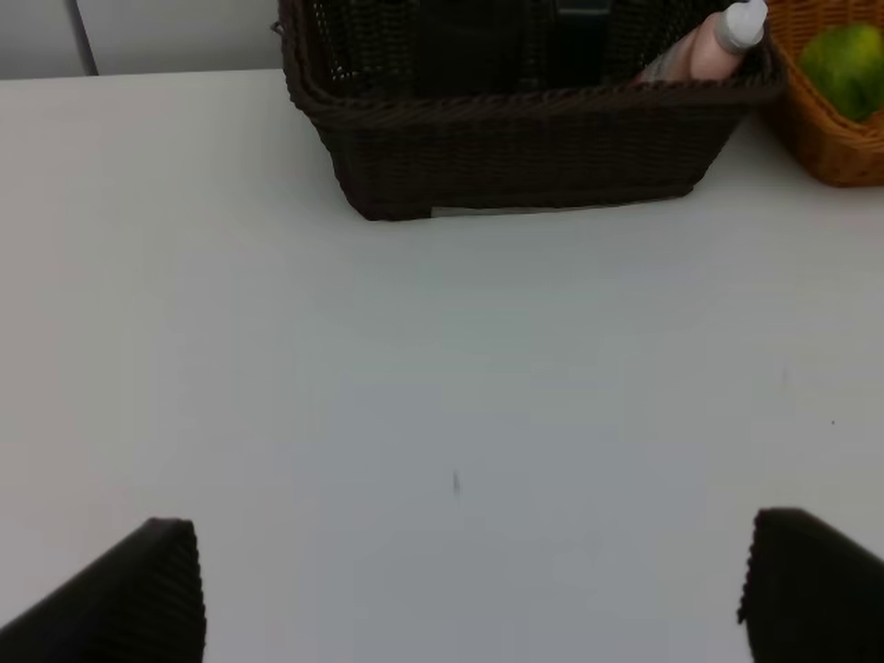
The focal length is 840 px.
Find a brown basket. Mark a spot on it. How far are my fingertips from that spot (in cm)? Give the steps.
Where the fingertips would meet: at (472, 541), depth ≈ 12.4 cm
Brown basket: at (525, 145), depth ≈ 49.1 cm
Forward = object depth - fingertip depth = 49.1 - 12.4 = 36.7 cm
Right of the fingertips ≈ 4.1 cm
Down from the fingertips ≈ -14.2 cm
Total distance = √(forward² + right² + down²) = √(36.7² + 4.1² + (-14.2)²) = 39.6 cm
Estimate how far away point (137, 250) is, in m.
0.509
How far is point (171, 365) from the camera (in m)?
0.456
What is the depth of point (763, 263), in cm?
53.2
